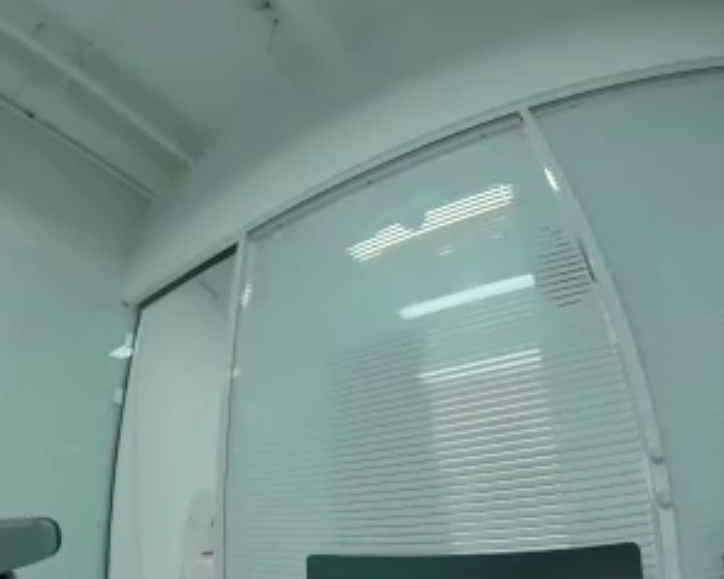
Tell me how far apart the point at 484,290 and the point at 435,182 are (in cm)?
49.7

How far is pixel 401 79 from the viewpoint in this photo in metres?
1.717

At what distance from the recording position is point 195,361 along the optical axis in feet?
5.051

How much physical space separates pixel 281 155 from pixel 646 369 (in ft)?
5.805

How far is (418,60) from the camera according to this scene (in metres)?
1.742

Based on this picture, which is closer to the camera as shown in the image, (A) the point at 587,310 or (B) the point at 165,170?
(A) the point at 587,310

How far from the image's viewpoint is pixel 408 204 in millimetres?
1330

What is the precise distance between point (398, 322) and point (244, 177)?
4.366 ft

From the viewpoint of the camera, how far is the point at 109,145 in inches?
88.48

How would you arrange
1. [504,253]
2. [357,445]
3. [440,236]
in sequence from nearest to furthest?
[357,445] → [504,253] → [440,236]

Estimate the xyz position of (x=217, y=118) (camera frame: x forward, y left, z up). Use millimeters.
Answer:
(2391, 926, 1158)

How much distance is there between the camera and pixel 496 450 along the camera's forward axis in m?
0.768

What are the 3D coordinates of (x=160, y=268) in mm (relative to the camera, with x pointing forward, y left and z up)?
(1984, 1121, 161)

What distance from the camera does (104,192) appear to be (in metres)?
2.196

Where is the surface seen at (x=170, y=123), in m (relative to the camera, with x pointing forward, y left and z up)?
(2.344, 1.234, 1.154)

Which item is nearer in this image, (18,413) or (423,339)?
(423,339)

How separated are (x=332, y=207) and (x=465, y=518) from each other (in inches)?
48.37

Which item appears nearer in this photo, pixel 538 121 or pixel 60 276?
pixel 538 121

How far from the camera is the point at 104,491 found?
4.587 ft

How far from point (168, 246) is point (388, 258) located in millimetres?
1469

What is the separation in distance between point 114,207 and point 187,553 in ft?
7.026

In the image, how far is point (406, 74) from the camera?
5.633ft

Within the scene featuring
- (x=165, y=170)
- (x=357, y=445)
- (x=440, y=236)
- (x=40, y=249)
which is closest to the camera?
(x=357, y=445)
